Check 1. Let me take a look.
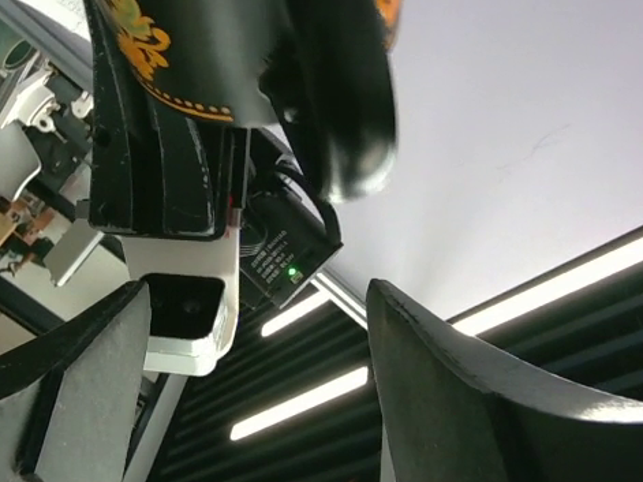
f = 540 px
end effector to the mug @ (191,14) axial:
45 millimeters.
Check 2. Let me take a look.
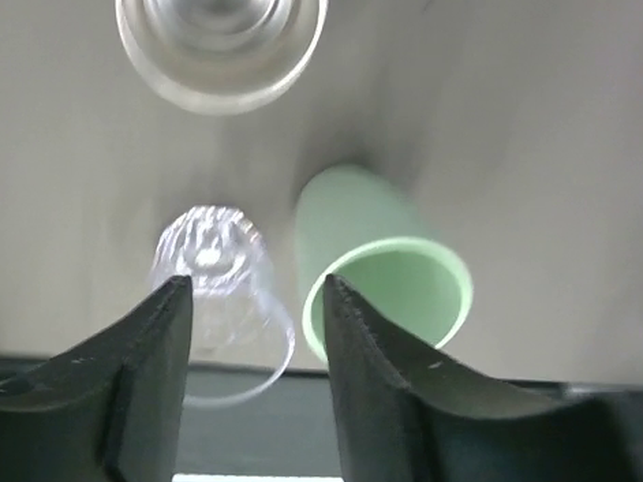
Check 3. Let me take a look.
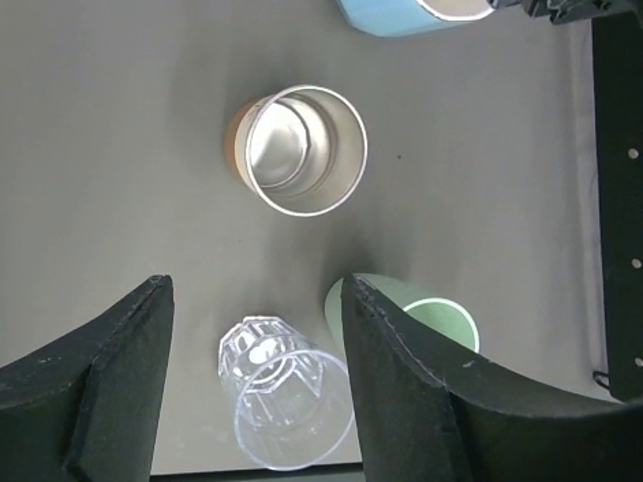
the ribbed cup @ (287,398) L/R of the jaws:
Right.
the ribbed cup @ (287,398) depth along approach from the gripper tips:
83 millimeters.
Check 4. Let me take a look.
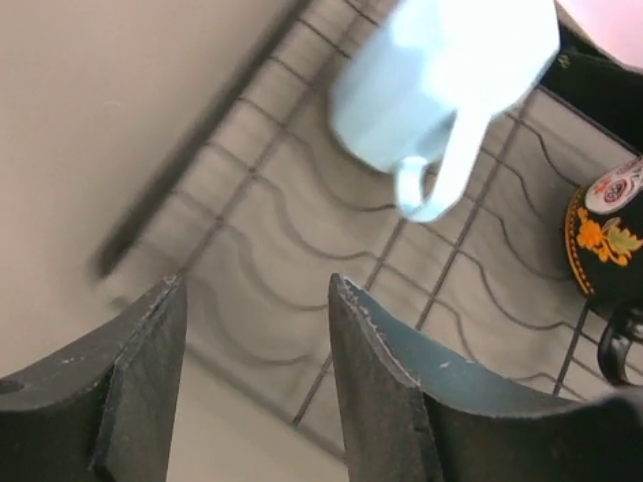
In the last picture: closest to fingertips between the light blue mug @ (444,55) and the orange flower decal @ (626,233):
The light blue mug.
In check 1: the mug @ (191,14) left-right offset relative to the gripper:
17 millimeters left.
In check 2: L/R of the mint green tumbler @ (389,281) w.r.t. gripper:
Right.
